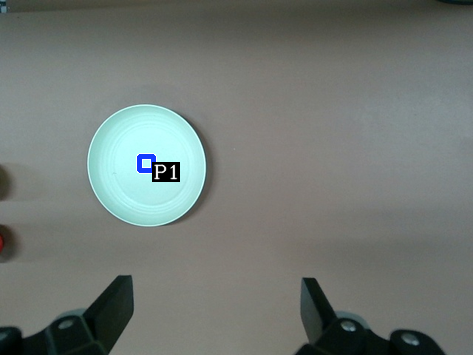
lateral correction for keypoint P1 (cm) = left: 16
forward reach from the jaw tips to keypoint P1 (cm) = 40
